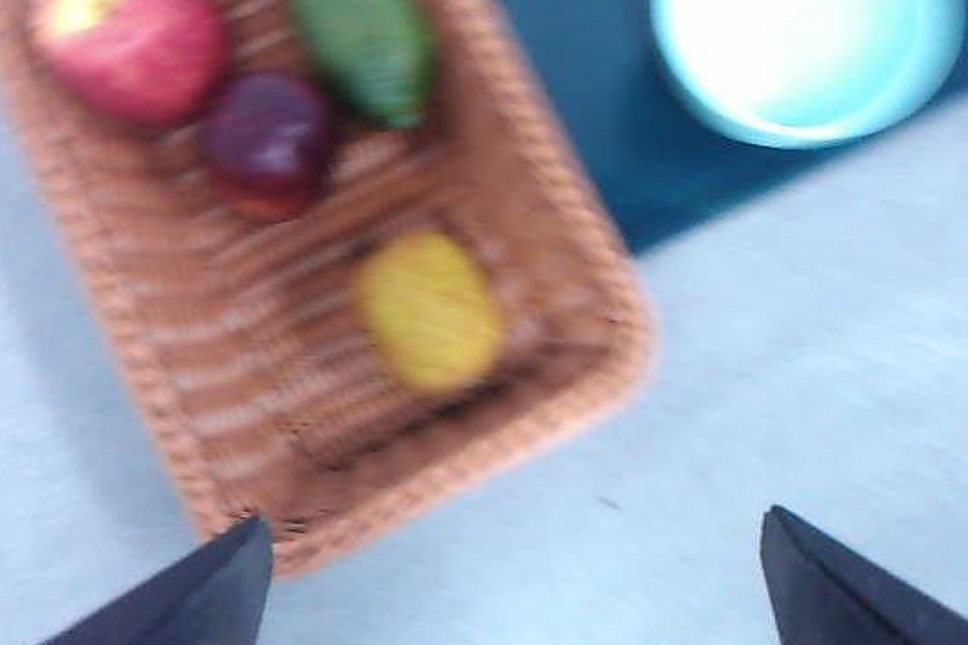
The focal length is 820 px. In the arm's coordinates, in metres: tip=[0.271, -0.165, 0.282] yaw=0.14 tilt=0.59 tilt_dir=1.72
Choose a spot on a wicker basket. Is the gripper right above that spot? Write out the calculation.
Wicker basket: at (164, 373)
Where the gripper would land: (527, 534)
Offset right in the image ≈ -0.145 m
Offset up in the image ≈ 0.064 m
Image right, in the arm's axes = (cos(yaw), sin(yaw)) = (cos(0.14), sin(0.14)) = (0.990, 0.140)
Image up, in the arm's axes = (-sin(yaw), cos(yaw)) = (-0.140, 0.990)
Move = offset right * image right + offset up * image up = -0.145 * (0.990, 0.140) + 0.064 * (-0.140, 0.990) = (-0.153, 0.043) m
Goal = tip + move = (0.271, -0.165) + (-0.153, 0.043) = (0.118, -0.122) m
Length of the move = sqrt((-0.153)^2 + 0.043^2) = 0.159 m
Lined up (within 0.02 m)? 0.159 >= 0.02, so no
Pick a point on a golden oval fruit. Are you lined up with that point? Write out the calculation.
Golden oval fruit: at (428, 312)
Where the gripper would land: (527, 534)
Offset right in the image ≈ -0.040 m
Offset up in the image ≈ 0.088 m
Image right, in the arm's axes = (cos(yaw), sin(yaw)) = (cos(0.14), sin(0.14)) = (0.990, 0.140)
Image up, in the arm's axes = (-sin(yaw), cos(yaw)) = (-0.140, 0.990)
Move = offset right * image right + offset up * image up = -0.040 * (0.990, 0.140) + 0.088 * (-0.140, 0.990) = (-0.052, 0.082) m
Goal = tip + move = (0.271, -0.165) + (-0.052, 0.082) = (0.219, -0.083) m
Length of the move = sqrt((-0.052)^2 + 0.082^2) = 0.097 m
Lined up (within 0.02 m)? 0.097 >= 0.02, so no
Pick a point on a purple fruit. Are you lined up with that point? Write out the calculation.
Purple fruit: at (264, 139)
Where the gripper would land: (527, 534)
Offset right in the image ≈ -0.106 m
Offset up in the image ≈ 0.158 m
Image right, in the arm's axes = (cos(yaw), sin(yaw)) = (cos(0.14), sin(0.14)) = (0.990, 0.140)
Image up, in the arm's axes = (-sin(yaw), cos(yaw)) = (-0.140, 0.990)
Move = offset right * image right + offset up * image up = -0.106 * (0.990, 0.140) + 0.158 * (-0.140, 0.990) = (-0.127, 0.142) m
Goal = tip + move = (0.271, -0.165) + (-0.127, 0.142) = (0.144, -0.023) m
Length of the move = sqrt((-0.127)^2 + 0.142^2) = 0.191 m
Lined up (within 0.02 m)? 0.191 >= 0.02, so no
